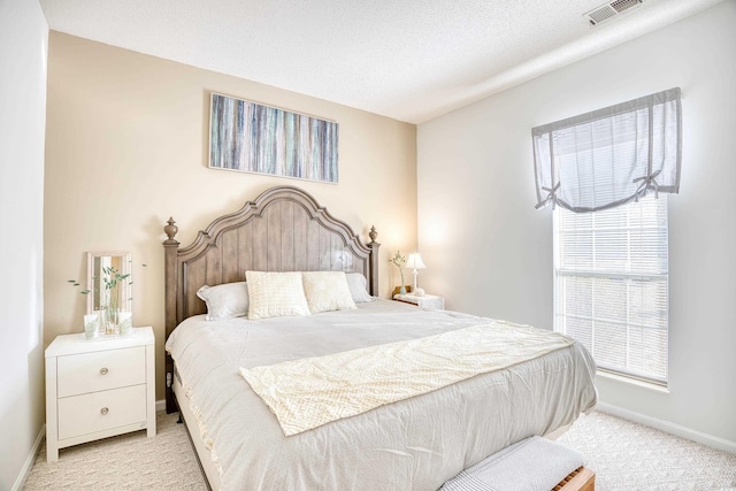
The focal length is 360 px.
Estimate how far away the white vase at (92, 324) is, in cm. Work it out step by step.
Opposite edges: (91, 313), (91, 339)
Real span ≈ 16.5 cm
Span in pixels = 339 − 313 = 26 px
Depth = focal length × real span ÷ span in pixels = 360 × 16.5 ÷ 26 = 228.5 cm
